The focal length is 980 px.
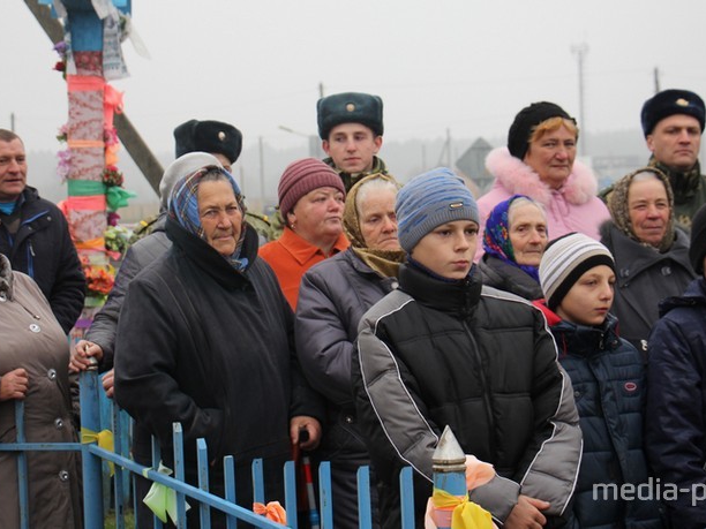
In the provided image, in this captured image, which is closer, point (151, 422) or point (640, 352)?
point (151, 422)

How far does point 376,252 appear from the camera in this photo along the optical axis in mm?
3832

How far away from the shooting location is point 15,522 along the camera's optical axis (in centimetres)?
414

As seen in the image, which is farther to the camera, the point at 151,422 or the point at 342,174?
the point at 342,174

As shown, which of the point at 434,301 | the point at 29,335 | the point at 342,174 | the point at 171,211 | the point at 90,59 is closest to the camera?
the point at 434,301

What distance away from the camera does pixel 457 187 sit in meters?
3.20

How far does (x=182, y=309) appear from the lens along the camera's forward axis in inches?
134

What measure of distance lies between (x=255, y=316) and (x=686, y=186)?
284cm

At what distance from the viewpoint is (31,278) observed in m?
4.97

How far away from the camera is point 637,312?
14.0 feet

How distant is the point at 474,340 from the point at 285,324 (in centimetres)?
99

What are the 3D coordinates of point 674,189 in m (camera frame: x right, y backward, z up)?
(1.74, -5.31, 0.41)

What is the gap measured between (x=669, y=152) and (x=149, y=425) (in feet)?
10.9

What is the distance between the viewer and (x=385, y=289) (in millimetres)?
3777

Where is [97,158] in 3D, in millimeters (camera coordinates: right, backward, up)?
(-1780, -6838, 739)

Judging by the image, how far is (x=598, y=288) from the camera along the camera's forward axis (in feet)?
11.8

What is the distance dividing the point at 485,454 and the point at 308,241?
66.7 inches

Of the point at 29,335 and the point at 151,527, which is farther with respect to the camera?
the point at 29,335

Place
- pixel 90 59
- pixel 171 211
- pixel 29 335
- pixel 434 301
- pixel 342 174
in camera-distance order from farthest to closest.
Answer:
pixel 90 59 → pixel 342 174 → pixel 29 335 → pixel 171 211 → pixel 434 301

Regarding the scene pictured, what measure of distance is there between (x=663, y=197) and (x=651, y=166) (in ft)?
2.82

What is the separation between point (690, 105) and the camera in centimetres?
533

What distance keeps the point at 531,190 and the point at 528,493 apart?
2265 mm

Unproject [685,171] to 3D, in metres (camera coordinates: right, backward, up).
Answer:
(1.79, -5.29, 0.50)
